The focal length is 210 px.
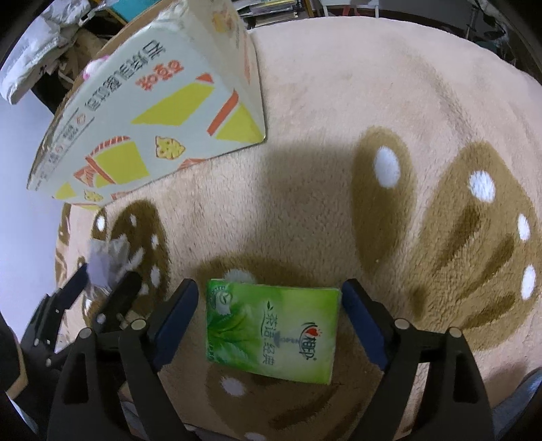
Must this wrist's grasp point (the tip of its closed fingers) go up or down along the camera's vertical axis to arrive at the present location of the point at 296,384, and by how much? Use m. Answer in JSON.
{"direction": "down", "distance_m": 0.072}

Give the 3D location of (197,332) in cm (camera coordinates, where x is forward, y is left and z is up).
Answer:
(13.8, 5.5, -8.1)

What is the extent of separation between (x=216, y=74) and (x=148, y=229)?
143 millimetres

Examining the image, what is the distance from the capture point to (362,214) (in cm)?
11.7

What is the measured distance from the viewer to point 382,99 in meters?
0.122

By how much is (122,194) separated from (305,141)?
18.5cm

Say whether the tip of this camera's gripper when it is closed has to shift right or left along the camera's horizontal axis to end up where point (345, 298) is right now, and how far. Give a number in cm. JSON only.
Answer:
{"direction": "right", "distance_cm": 3.8}

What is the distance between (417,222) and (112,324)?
7.64 inches

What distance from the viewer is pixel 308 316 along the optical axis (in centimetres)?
8.8

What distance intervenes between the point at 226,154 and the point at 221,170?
0.044ft

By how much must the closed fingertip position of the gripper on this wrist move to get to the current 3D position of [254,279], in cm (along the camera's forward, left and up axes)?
(0.2, 1.1, 0.2)

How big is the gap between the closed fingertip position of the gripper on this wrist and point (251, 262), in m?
0.019

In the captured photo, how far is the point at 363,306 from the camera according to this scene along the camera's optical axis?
80mm

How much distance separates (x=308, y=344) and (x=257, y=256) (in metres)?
0.065

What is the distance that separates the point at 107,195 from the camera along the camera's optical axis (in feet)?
0.559

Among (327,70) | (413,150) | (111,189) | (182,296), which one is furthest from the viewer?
(111,189)

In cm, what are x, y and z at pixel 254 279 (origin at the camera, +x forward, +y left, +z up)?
(13.1, 1.0, -3.5)

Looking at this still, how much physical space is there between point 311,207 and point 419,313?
3.84 inches

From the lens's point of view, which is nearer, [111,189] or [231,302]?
[231,302]

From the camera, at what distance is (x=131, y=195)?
0.180m

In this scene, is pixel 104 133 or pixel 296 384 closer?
pixel 104 133

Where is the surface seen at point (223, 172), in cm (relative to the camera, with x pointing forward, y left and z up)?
(15.0, 3.5, 3.9)

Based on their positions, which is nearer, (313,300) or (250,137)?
(313,300)

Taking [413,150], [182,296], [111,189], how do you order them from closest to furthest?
[182,296]
[413,150]
[111,189]

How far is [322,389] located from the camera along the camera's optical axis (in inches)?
4.12

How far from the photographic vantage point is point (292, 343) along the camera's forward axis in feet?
0.284

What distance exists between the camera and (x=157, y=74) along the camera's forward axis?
67 millimetres
